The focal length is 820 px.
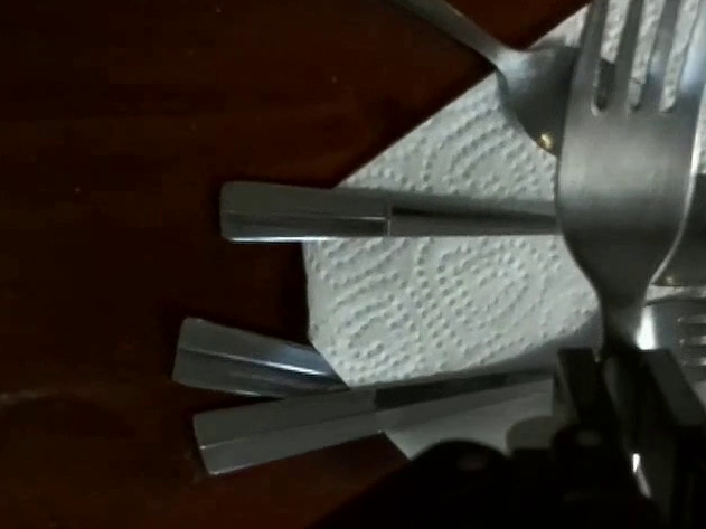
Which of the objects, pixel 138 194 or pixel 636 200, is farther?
pixel 138 194

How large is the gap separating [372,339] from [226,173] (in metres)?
0.06

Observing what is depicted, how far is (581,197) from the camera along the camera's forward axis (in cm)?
18.1

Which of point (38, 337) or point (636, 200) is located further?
point (38, 337)

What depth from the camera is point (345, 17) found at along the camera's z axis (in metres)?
0.23

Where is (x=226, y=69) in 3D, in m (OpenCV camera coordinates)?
(-0.032, -0.051, 0.227)

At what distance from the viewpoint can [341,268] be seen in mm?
232

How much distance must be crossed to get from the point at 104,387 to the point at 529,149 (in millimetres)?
136

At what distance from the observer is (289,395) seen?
23.7cm

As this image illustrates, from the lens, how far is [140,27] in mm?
224

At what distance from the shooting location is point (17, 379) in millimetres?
236

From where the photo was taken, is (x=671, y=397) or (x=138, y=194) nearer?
(x=671, y=397)

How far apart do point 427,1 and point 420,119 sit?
0.101 feet

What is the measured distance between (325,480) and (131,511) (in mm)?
55

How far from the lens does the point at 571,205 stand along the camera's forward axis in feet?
0.59

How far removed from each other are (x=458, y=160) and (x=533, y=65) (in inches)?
1.30

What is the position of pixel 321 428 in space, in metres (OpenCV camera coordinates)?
(-0.009, 0.048, 0.238)

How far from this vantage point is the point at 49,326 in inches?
9.24

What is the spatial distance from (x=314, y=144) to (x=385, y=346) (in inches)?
2.33

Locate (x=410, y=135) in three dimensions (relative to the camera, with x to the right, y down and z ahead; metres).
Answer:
(0.016, -0.035, 0.229)

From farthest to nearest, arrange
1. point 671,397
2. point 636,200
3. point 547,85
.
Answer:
point 547,85 > point 636,200 > point 671,397

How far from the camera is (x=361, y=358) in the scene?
0.23 m

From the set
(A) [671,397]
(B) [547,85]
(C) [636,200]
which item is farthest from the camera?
(B) [547,85]
